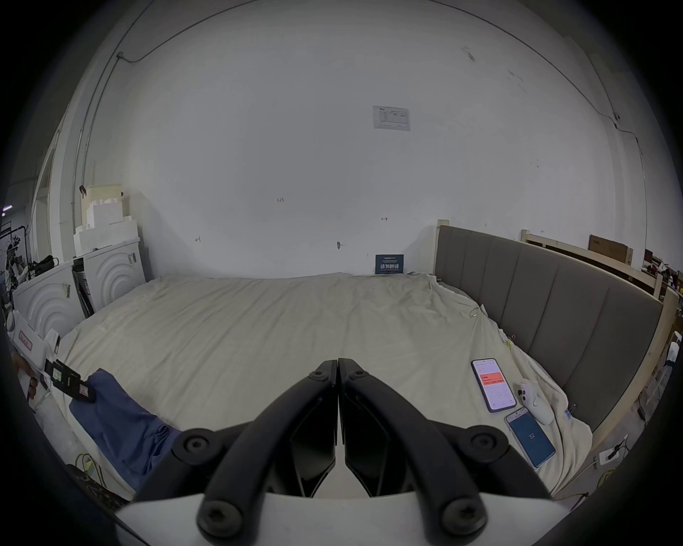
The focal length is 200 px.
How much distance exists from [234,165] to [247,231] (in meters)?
0.439

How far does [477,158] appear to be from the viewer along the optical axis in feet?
3.288

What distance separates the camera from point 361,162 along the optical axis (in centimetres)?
104.3

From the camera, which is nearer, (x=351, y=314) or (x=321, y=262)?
(x=351, y=314)

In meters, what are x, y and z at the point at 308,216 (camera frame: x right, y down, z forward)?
(-0.192, -0.333, 1.133)

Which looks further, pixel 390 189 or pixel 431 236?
pixel 431 236

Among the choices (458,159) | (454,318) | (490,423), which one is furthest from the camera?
(458,159)

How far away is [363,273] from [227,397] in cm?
100.7

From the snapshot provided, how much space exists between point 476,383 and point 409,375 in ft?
0.565

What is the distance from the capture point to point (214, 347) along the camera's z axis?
51.3 cm

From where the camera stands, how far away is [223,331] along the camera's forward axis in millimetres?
596

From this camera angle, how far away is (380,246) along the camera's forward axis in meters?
1.188

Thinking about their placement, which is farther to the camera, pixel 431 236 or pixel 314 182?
pixel 431 236

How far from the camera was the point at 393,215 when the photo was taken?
1135mm

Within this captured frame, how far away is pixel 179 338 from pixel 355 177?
1.136 metres

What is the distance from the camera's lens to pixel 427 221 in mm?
1142

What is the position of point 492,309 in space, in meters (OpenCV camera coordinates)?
(0.523, 0.126, 0.569)

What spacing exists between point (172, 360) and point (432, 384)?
707 millimetres

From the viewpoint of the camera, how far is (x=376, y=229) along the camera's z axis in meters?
1.158

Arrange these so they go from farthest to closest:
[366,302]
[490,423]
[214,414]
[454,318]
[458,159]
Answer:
[458,159] > [366,302] > [454,318] > [214,414] > [490,423]

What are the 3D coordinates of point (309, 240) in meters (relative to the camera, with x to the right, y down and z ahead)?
(-0.191, -0.196, 1.175)

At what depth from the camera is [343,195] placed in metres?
1.100

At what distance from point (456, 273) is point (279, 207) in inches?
40.17
